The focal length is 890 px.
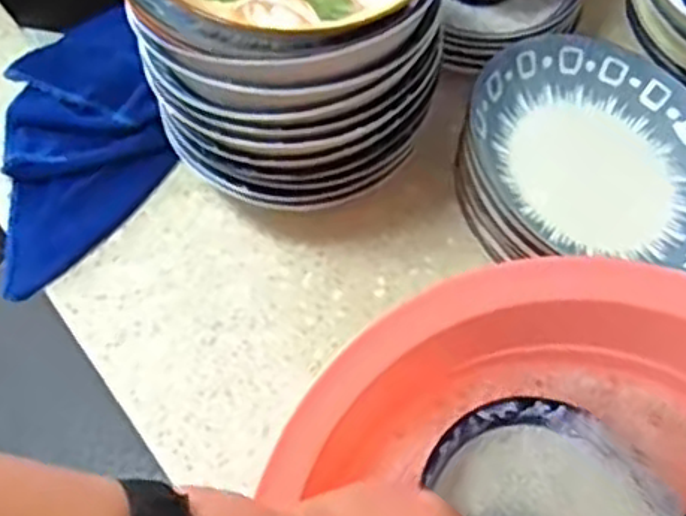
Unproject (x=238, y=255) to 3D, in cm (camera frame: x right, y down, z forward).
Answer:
(-7.1, -0.3, 60.8)

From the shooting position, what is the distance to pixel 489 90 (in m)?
0.555

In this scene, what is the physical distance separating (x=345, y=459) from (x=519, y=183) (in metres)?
0.195

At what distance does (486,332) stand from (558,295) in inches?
1.74

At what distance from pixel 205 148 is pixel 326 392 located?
0.581 ft

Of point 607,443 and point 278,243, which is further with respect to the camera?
point 278,243

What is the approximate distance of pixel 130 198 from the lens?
622mm

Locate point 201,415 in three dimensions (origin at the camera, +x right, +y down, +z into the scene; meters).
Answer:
(-0.088, 0.096, 0.561)

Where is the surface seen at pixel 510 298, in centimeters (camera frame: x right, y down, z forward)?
(8.8, 2.0, 46.8)

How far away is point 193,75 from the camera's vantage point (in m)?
0.481

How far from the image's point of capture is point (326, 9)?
1.607ft

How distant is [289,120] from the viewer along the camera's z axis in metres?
0.494

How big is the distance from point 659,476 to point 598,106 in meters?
0.239

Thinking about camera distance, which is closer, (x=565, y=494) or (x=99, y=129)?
(x=565, y=494)

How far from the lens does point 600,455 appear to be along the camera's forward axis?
50.8cm

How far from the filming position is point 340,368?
0.447m

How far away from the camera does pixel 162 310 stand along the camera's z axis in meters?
0.590

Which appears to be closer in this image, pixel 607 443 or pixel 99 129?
pixel 607 443

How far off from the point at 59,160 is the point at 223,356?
0.186 m

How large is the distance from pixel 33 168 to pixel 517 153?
1.085ft

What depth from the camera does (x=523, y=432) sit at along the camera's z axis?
51.5cm
